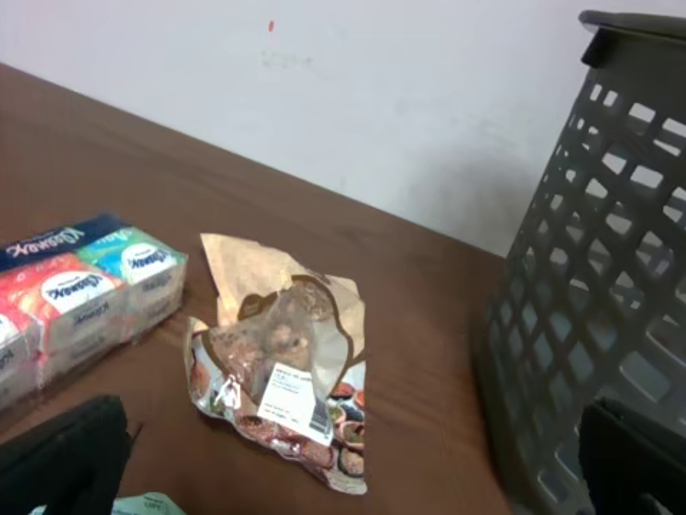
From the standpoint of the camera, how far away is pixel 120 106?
0.623 meters

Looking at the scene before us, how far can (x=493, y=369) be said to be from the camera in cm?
36.6

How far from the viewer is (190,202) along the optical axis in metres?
0.487

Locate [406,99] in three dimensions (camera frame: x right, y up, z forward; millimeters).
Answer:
(77, 190, 555)

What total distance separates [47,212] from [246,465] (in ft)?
0.933

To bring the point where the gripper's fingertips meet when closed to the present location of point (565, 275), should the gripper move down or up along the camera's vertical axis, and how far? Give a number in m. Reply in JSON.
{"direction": "up", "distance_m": 0.023}

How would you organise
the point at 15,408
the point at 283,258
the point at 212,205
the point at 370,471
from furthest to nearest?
the point at 212,205 > the point at 283,258 > the point at 370,471 > the point at 15,408

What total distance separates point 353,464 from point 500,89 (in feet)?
1.450

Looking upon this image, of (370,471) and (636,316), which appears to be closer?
(636,316)

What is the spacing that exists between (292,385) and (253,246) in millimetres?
117

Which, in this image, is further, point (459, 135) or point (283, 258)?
point (459, 135)

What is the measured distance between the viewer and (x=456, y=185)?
0.594 metres

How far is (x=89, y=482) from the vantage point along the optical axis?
0.084 m

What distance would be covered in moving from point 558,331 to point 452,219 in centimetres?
35.4

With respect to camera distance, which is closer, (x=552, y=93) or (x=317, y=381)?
(x=317, y=381)

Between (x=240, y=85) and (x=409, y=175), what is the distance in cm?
24.1

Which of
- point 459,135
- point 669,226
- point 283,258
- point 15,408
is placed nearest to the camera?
point 669,226

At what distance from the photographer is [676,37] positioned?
0.200 meters

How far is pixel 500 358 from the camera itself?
34.9cm

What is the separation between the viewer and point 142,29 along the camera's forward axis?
570mm

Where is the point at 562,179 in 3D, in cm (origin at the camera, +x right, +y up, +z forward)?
(15.1, 5.4, 31.5)

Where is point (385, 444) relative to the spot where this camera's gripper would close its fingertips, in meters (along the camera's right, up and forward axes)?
(0.027, -0.091, 0.213)

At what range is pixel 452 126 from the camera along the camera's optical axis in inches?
22.08

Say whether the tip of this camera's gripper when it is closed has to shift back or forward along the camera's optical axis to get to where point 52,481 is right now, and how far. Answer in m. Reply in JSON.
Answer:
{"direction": "back", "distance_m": 0.021}

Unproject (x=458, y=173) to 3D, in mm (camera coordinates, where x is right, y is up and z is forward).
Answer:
(146, 106, 588)

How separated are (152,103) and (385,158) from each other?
315 mm

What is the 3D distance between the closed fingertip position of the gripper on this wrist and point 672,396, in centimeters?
17.3
